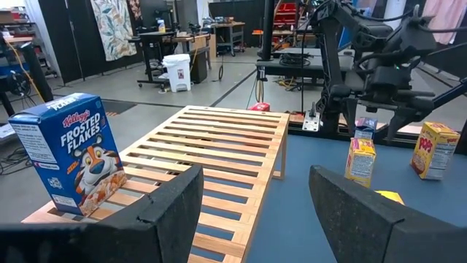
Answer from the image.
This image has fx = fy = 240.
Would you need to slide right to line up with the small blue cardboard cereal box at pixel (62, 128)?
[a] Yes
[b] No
[b]

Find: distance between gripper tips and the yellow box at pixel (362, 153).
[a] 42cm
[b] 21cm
[a]

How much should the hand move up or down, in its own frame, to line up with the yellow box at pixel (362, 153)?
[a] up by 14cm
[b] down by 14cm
[b]

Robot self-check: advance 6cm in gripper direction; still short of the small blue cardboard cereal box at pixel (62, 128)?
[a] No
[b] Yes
[b]

